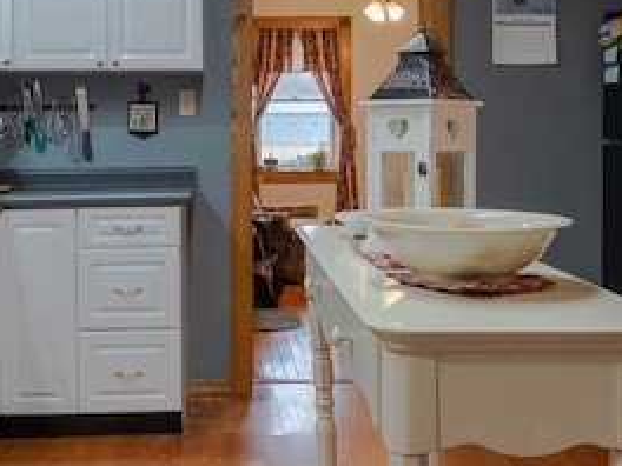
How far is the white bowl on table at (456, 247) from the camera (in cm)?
144.1
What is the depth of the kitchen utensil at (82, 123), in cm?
352.0
